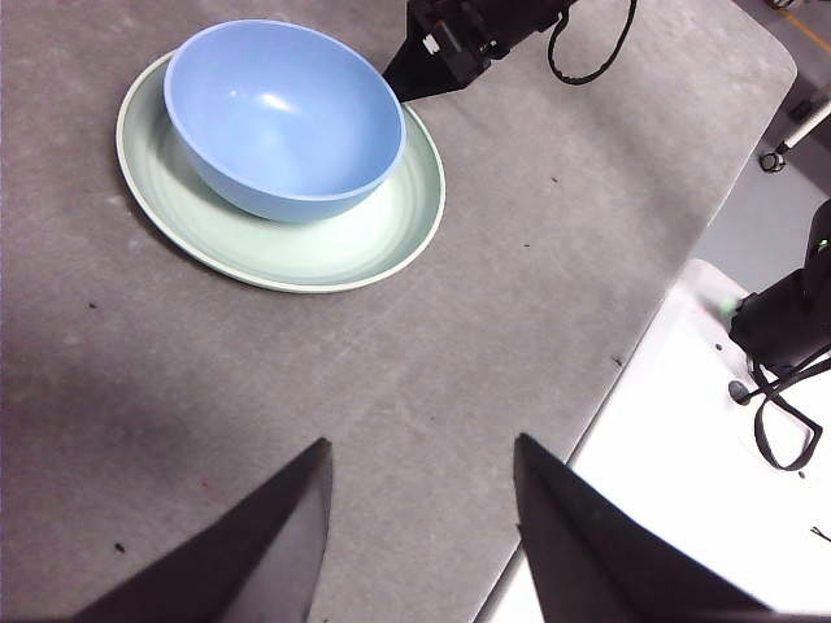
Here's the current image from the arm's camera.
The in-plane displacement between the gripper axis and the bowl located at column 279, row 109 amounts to 3.9 in left and 2.3 in up.
